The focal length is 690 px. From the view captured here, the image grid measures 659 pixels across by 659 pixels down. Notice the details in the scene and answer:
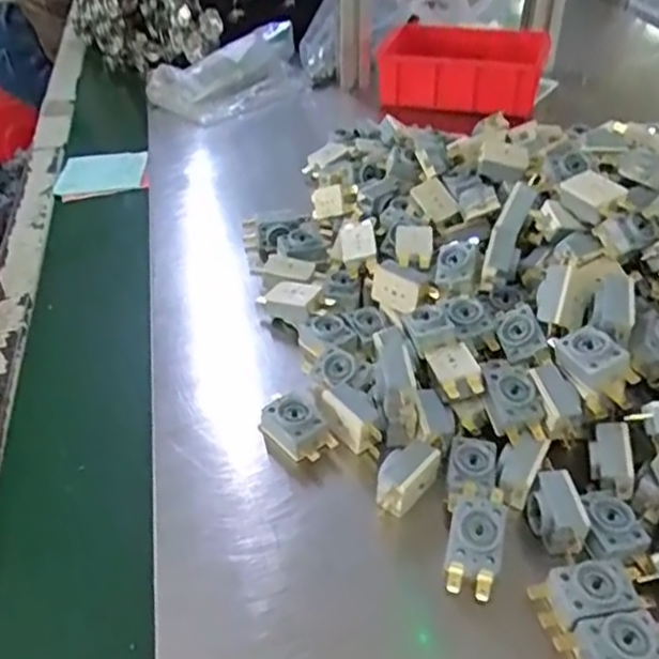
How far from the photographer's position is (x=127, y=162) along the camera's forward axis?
808mm

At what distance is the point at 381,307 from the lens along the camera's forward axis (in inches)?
19.56

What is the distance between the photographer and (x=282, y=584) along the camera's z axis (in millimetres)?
354

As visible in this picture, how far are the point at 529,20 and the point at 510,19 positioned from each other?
0.143 ft

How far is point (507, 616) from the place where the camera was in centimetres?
34.2

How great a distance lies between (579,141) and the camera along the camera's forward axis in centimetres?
56.8

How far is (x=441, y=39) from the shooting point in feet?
3.256

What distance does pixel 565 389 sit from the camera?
0.409 meters

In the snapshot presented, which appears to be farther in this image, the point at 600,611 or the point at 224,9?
the point at 224,9

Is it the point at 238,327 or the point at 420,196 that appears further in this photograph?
the point at 238,327

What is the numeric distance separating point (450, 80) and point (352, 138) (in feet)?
0.666

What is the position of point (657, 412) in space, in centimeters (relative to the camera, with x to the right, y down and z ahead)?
(17.9, 4.5, 37.8)

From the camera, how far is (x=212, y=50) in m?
1.017

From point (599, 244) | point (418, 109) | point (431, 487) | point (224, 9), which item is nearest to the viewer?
point (431, 487)

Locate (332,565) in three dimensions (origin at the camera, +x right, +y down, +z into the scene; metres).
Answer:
(0.001, 0.123, 0.360)

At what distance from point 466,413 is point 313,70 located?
2.406ft

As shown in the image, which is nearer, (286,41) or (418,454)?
(418,454)

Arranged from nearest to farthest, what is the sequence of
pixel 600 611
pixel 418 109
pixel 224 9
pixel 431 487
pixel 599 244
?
pixel 600 611
pixel 431 487
pixel 599 244
pixel 418 109
pixel 224 9

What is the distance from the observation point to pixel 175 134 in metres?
0.830

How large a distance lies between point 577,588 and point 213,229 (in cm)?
75.0

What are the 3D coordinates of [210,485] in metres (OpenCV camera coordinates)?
(-0.070, 0.091, 0.405)

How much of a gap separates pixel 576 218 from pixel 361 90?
23.41 inches

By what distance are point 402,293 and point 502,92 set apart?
490 mm
